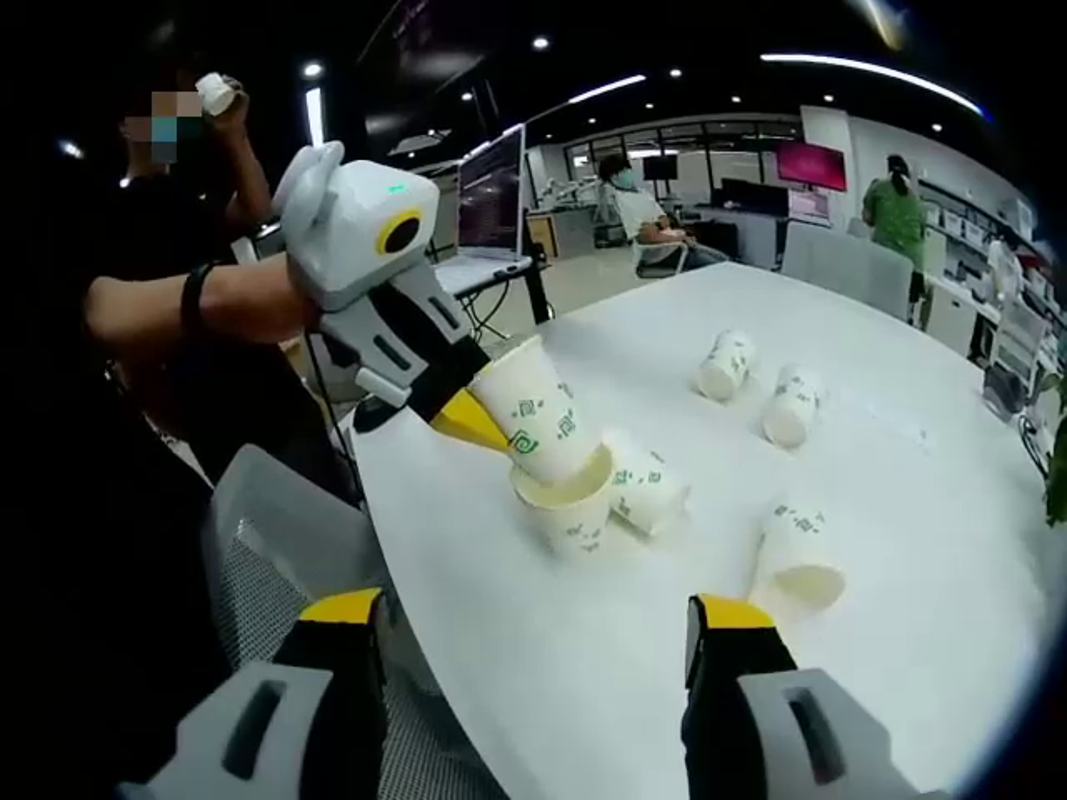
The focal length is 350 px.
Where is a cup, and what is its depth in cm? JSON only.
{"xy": [520, 387], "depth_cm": 19.7}
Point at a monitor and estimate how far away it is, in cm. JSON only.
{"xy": [490, 174], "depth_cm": 54.6}
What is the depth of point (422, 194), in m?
0.137
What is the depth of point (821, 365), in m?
0.430
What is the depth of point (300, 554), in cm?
25.4
